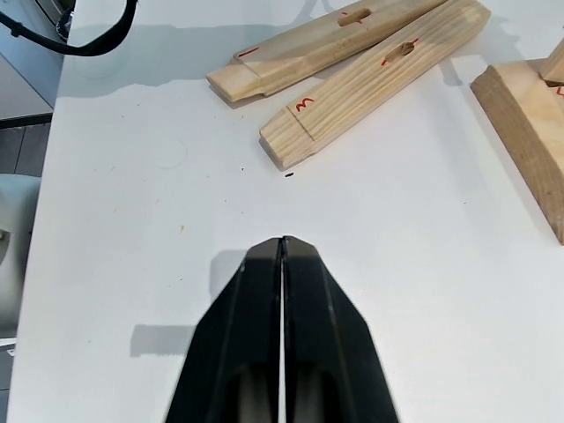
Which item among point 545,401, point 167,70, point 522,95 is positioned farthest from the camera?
point 167,70

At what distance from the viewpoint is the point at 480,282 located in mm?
163

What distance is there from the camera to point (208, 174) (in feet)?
0.623

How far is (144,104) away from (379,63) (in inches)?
7.30

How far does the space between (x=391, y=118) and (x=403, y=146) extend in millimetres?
27

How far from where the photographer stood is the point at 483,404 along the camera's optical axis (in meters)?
0.139

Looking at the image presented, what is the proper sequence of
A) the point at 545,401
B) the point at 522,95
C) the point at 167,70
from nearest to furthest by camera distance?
the point at 545,401 → the point at 522,95 → the point at 167,70

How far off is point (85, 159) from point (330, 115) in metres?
0.178

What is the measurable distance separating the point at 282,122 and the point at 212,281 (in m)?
0.116

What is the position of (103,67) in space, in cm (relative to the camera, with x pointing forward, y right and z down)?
(22.8, -15.2, -13.6)

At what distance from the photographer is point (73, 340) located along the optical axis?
0.150 metres

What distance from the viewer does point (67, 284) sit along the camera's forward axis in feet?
0.529

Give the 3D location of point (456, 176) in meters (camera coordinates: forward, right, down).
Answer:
(0.190, 0.124, -0.035)

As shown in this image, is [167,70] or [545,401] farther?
[167,70]

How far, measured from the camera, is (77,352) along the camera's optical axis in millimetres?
147

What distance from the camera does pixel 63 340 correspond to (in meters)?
0.150

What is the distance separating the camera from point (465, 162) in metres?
0.195

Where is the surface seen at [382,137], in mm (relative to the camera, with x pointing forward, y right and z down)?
(202, 77, -67)

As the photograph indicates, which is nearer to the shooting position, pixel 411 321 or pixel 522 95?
pixel 411 321

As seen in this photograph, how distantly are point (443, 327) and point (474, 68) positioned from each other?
0.221m

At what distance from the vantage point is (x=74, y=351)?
148 mm

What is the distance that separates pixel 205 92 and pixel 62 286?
0.563 feet

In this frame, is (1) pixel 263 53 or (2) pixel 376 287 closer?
(2) pixel 376 287
